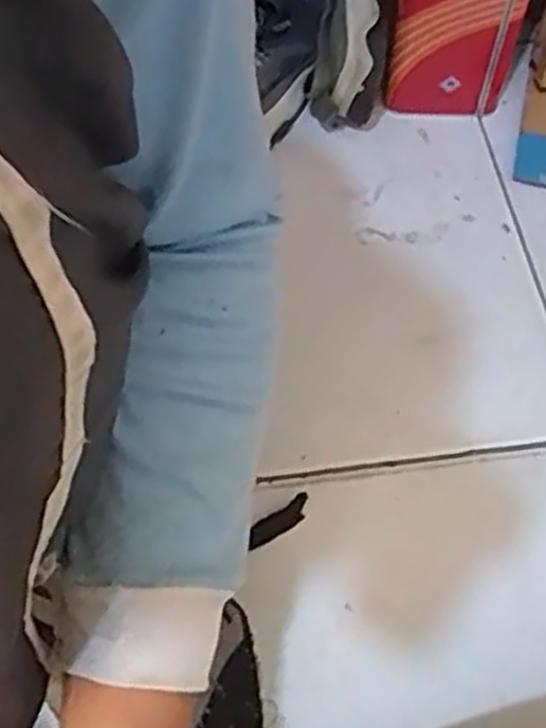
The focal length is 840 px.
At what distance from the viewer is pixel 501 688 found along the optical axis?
20.62 inches

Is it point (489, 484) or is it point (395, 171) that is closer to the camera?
point (489, 484)

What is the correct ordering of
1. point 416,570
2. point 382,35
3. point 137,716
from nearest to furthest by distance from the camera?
point 137,716 → point 416,570 → point 382,35

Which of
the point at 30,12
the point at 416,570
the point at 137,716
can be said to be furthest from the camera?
the point at 416,570

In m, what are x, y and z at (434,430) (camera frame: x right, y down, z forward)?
(0.112, 0.044, 0.595)

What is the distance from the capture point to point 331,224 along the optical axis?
0.664m

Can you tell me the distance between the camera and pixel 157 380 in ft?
1.101

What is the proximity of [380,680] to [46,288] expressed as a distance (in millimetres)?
430

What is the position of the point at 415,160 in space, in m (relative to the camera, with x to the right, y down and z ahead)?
(0.122, -0.174, 0.699)

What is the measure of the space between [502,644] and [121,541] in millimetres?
298

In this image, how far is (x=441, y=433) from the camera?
594 mm

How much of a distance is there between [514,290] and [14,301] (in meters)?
0.540

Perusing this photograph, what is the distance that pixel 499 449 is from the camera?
58.6 cm

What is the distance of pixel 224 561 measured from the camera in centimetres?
32.9

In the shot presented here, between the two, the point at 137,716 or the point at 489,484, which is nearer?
the point at 137,716

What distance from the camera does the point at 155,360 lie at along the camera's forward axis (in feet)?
1.101

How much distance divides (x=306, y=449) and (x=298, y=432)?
13mm

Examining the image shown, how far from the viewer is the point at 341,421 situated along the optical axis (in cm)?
59.6

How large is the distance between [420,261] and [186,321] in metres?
0.354

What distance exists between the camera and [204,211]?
0.333 meters

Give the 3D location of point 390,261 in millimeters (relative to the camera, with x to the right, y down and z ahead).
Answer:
(93, -81, 654)

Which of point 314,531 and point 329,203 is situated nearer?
point 314,531

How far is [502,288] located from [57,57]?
1.733ft
